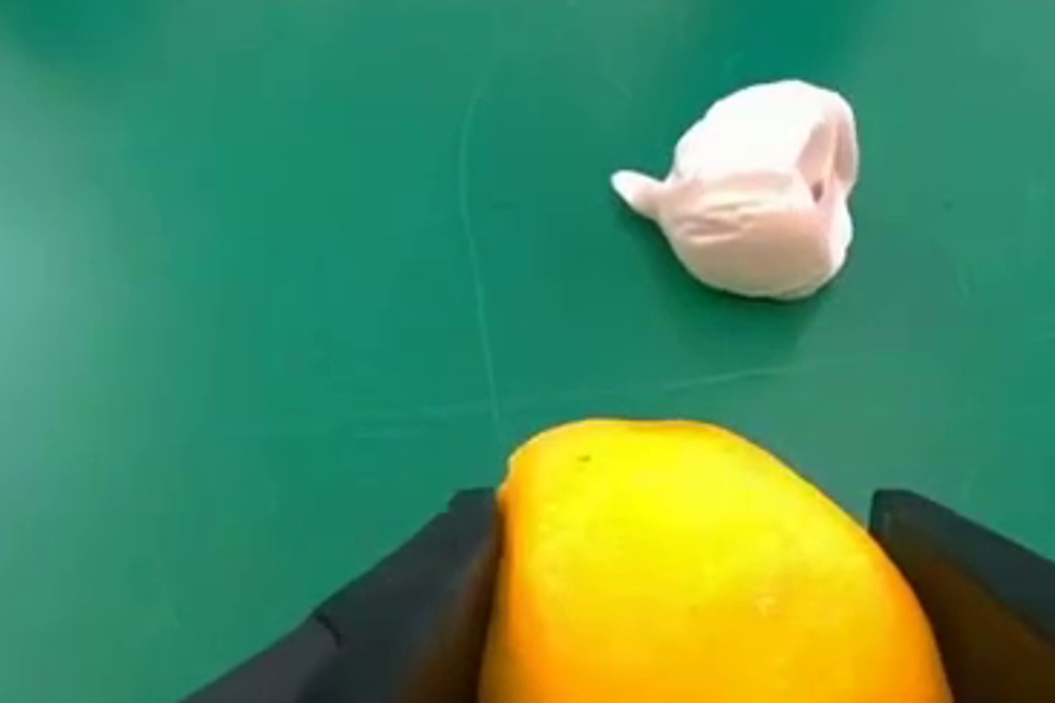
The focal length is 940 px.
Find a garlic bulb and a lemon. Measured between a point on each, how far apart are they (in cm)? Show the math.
Garlic bulb: at (759, 185), depth ≈ 14.4 cm
Lemon: at (690, 632), depth ≈ 8.2 cm
Gap across the image ≈ 5.6 cm
Depth gap = 14.4 - 8.2 = 6.2 cm
Straight-line distance = √(gap across the image² + depth gap²) = √(5.6² + 6.2²) = 8.4 cm
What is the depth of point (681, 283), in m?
0.164
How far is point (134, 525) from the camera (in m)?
0.146
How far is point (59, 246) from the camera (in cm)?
17.1
